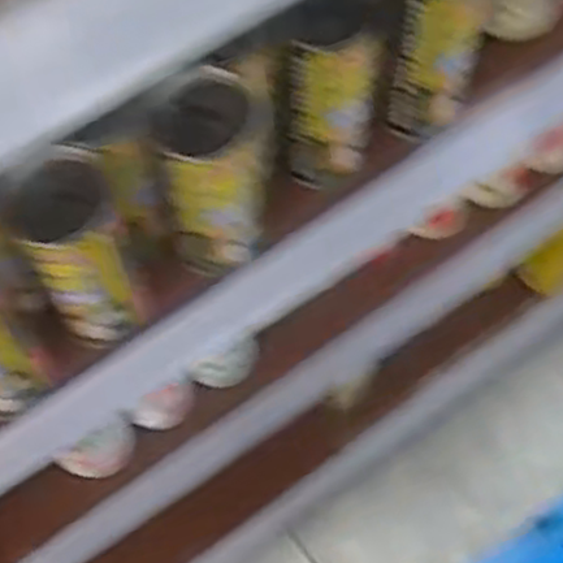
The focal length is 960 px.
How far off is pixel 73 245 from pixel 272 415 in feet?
1.83

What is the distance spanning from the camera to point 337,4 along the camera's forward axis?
1.621ft

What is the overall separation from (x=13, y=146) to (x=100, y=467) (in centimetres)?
55.5

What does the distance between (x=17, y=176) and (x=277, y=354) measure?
46.9cm

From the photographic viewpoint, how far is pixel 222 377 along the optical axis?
82.7 cm

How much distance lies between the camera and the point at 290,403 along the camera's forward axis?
0.99 metres

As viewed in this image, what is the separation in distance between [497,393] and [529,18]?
2.378ft

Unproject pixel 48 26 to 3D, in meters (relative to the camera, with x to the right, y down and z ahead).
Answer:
(-0.072, -0.078, 0.294)

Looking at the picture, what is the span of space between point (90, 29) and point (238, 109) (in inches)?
6.62

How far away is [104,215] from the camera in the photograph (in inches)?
17.63

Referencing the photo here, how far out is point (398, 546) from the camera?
125.7cm

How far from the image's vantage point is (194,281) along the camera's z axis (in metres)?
0.57

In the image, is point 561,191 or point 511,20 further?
point 561,191

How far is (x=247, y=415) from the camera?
3.058ft

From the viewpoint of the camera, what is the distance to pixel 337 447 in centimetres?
119.7

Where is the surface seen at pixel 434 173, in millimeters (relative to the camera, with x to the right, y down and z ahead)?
(129, -91, 824)

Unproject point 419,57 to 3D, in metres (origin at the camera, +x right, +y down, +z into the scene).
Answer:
(0.078, -0.127, 0.555)

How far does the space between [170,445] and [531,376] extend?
600 mm

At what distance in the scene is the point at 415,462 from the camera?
1.25m
